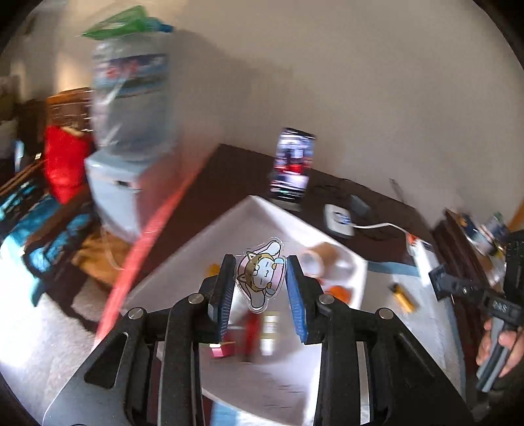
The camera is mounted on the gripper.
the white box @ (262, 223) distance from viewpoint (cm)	40
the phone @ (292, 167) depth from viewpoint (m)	0.43
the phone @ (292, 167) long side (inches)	7
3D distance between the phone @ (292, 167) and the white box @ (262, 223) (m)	0.14
